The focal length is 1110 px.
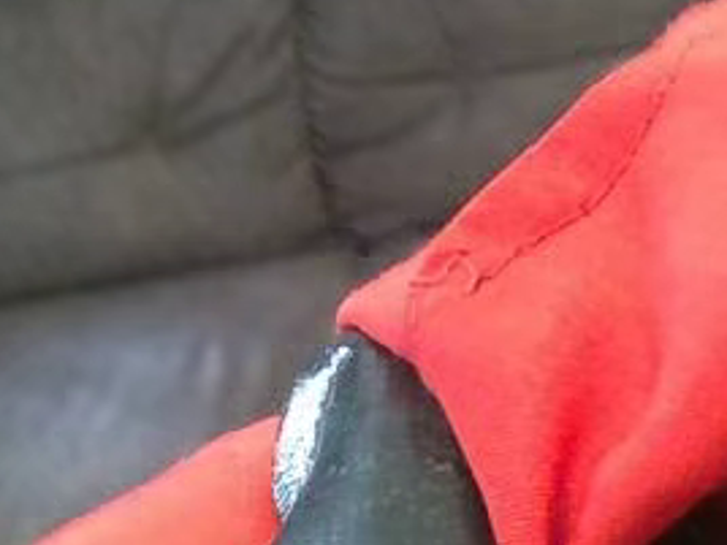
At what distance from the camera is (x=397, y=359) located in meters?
0.07

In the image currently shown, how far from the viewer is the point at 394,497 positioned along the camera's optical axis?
0.06 m

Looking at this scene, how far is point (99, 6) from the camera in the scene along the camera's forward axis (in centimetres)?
97.0

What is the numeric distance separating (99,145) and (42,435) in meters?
0.29

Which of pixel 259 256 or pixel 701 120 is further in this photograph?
pixel 259 256

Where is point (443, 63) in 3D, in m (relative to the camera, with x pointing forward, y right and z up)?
(0.939, 0.068, 0.180)

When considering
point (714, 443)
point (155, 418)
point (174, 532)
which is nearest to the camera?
point (714, 443)

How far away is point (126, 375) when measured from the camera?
0.84m

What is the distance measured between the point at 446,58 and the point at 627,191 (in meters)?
0.88

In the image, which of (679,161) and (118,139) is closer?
(679,161)

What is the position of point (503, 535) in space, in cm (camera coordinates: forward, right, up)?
(5.9, 0.8, -1.4)

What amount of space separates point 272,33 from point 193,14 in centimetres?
7.0

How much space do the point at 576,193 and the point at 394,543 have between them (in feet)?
0.10

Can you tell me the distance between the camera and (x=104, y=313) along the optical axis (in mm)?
944

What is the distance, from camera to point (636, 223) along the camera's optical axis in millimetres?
71

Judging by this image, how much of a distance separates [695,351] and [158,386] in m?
0.78

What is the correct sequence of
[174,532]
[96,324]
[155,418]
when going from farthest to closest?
1. [96,324]
2. [155,418]
3. [174,532]

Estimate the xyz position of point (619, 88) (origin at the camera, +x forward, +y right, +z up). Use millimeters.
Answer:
(81, 19, 14)

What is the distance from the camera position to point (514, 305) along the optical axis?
7.0cm

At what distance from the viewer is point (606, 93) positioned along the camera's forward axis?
8.1 centimetres

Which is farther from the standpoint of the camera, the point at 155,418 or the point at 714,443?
the point at 155,418

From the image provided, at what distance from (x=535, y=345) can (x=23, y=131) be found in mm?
974

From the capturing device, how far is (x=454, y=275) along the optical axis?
7.7 centimetres
